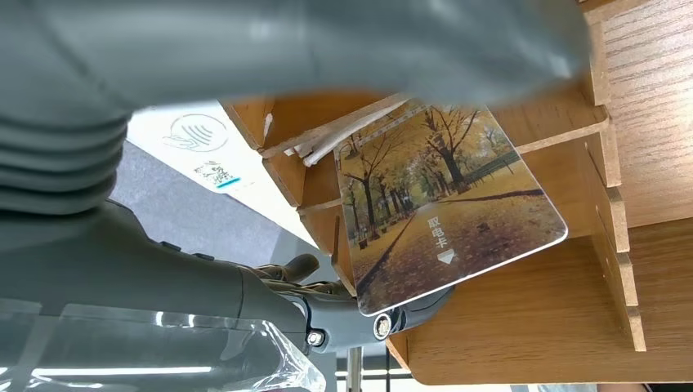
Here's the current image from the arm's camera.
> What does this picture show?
It shows a close view of a card with an autumn park picture at a wooden slotted holder, with grey robot parts around it.
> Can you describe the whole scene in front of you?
A card printed with an autumn scene of trees and fallen leaves sits at a slotted wooden rack. Grey robot parts fill the left side and the top of the view, with some clear plastic at the lower left. Behind them is a white panel showing a contactless-style symbol and a QR code.
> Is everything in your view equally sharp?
No, the grey part across the top is blurry, while the printed card is fairly clear.
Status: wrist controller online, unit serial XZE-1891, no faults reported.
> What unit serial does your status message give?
The unit serial is XZE-1891.
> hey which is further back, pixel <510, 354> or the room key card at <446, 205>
Looks like pixel <510, 354>.
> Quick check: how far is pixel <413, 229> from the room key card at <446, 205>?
They're about 1.0 cm apart.
